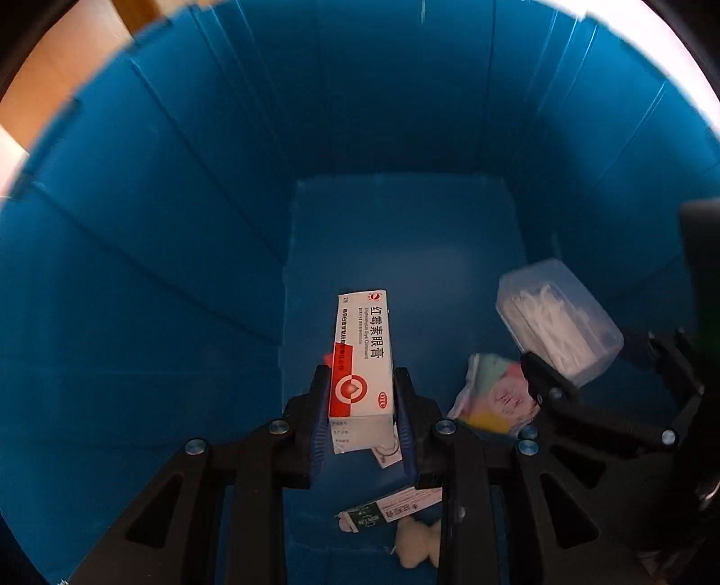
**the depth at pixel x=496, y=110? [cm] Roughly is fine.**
24

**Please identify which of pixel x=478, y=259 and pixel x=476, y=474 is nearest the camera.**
pixel x=476, y=474

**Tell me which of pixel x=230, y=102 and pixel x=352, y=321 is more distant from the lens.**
pixel x=230, y=102

